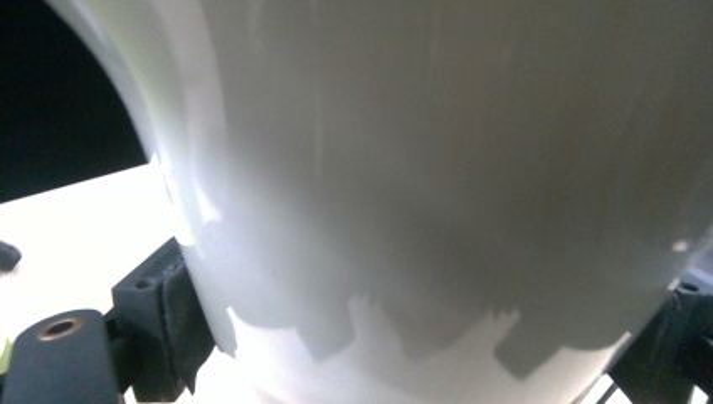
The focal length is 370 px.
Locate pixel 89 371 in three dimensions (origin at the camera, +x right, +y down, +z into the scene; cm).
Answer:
(-3.8, 2.4, 5.1)

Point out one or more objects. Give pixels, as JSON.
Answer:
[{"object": "jug", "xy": [436, 169]}]

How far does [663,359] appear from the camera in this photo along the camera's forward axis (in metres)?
0.066

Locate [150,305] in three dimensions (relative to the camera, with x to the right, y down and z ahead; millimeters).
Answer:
(-35, 18, 63)

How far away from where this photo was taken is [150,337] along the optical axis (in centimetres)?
6.5

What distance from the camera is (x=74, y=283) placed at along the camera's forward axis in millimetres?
312

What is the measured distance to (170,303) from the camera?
0.214ft

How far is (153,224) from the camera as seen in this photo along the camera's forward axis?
38.2 centimetres

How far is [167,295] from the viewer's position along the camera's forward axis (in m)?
0.064

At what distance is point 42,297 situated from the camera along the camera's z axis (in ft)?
0.980

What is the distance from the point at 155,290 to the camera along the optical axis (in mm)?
63
